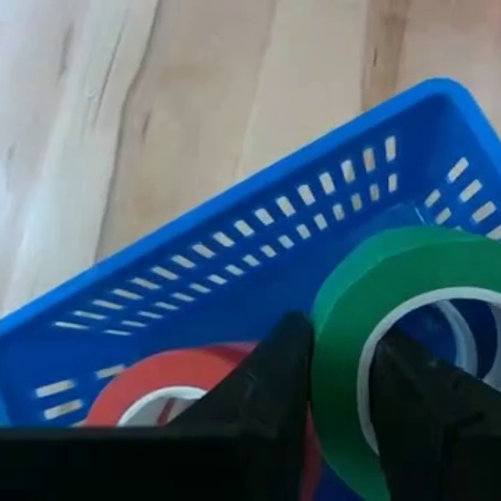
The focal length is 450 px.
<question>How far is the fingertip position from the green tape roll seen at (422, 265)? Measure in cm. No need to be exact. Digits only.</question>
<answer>3</answer>
